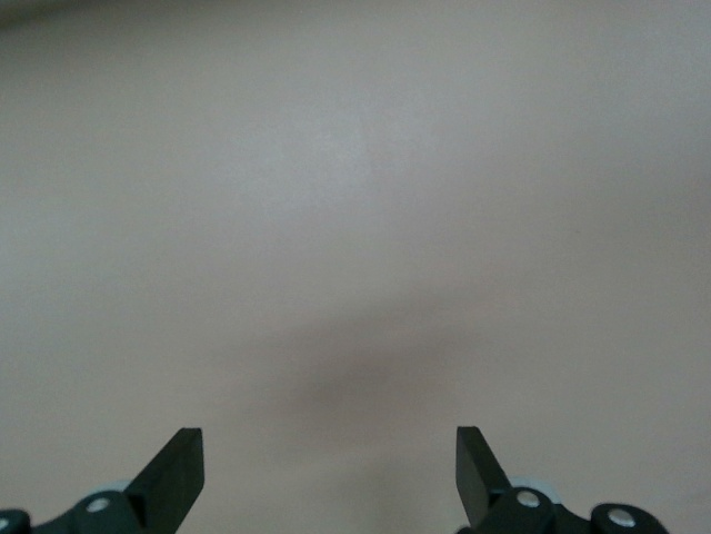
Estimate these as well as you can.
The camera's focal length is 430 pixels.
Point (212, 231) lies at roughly 0.582 m from the camera.
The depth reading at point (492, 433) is 0.629 m.
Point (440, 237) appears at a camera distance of 0.588 m.
